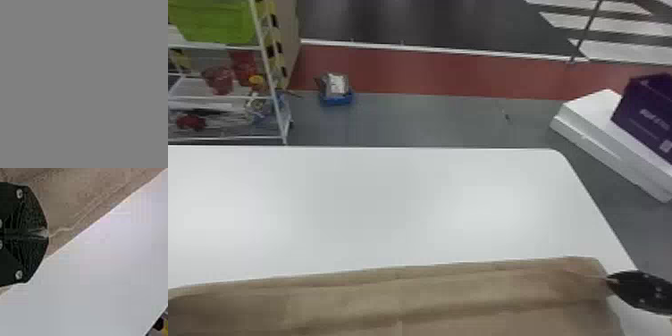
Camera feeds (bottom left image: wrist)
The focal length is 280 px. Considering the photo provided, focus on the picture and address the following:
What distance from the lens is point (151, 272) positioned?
1.836ft

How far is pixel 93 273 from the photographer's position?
1.429ft

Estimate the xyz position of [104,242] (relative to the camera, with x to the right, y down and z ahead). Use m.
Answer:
(0.033, -0.014, 0.432)

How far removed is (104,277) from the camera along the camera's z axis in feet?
1.51

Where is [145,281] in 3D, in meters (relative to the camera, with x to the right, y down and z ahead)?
(0.124, 0.060, 0.554)

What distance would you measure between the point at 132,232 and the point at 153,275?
13.9cm

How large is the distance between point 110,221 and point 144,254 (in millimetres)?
132

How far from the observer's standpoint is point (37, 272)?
0.36m

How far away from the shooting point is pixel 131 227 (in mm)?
467

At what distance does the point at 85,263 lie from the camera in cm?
41.6

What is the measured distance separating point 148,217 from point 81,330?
22.3 centimetres

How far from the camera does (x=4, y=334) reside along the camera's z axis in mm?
355

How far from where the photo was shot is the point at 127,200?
0.44m

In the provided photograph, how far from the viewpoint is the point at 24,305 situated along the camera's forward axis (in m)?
0.36

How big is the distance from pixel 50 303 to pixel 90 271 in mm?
75

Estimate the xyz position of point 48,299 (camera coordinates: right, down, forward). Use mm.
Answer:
(-44, 62, 387)

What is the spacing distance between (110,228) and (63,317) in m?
0.15
